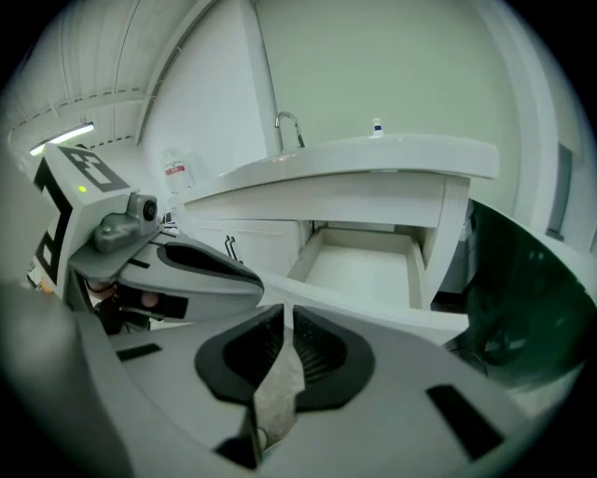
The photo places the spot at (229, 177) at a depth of 305 millimeters.
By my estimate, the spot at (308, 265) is 343 millimeters from the camera.
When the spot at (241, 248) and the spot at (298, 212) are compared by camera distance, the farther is the spot at (241, 248).
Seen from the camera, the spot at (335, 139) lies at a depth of 680 millimeters.
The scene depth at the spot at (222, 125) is 801 millimeters.
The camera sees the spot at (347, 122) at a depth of 605 millimeters.
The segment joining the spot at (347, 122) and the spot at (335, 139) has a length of 115 millimeters.
